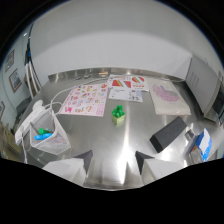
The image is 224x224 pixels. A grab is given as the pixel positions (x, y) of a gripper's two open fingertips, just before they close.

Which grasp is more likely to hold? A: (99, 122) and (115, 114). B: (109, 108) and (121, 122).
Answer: B

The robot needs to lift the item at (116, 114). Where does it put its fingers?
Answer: [[113, 107], [123, 120]]

